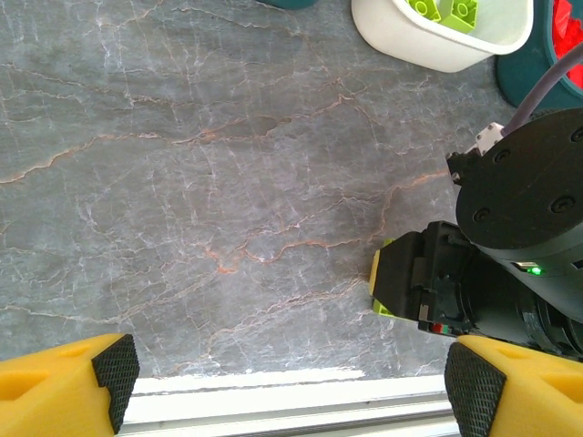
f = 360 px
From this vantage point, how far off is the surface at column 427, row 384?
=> Estimated at 31.6 cm.
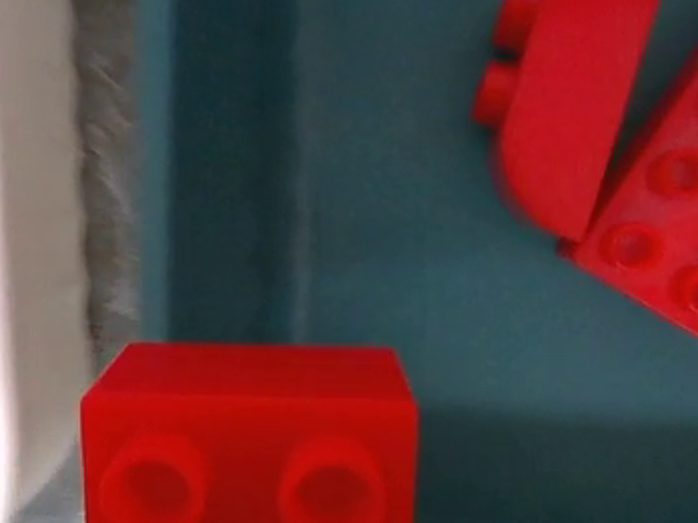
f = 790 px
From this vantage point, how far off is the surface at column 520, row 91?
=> Estimated at 14.5 cm.
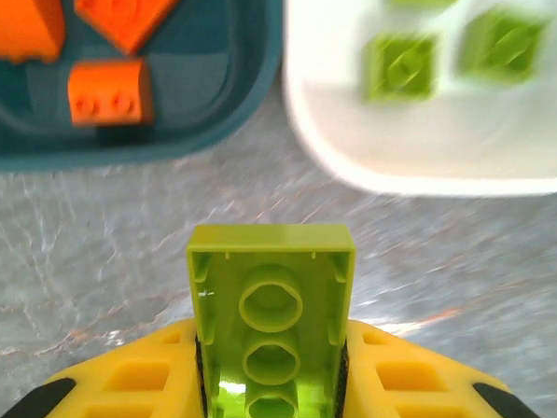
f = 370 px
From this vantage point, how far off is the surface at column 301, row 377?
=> Estimated at 8.4 cm.
